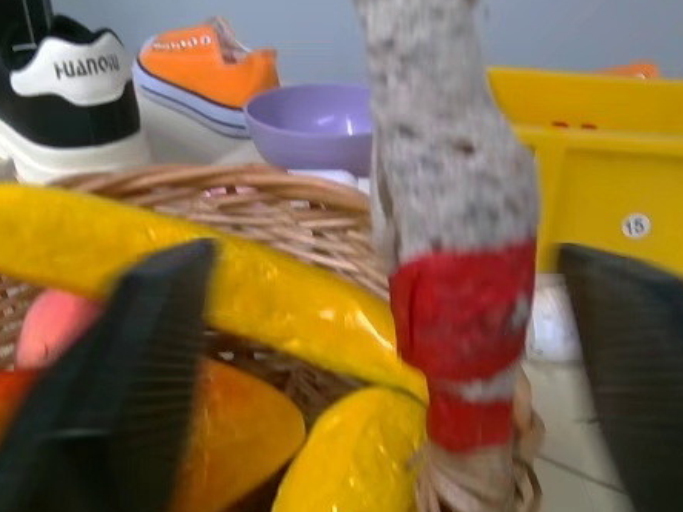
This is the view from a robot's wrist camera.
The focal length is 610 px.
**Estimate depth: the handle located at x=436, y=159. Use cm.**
7.7 centimetres.

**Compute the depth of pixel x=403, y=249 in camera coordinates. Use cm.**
8.4 centimetres.

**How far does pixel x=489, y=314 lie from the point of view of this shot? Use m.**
0.083 metres.

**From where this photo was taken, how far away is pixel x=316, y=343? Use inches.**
7.4 inches.

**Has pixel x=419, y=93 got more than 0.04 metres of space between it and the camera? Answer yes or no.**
Yes.

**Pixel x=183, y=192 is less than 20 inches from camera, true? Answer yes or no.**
Yes.

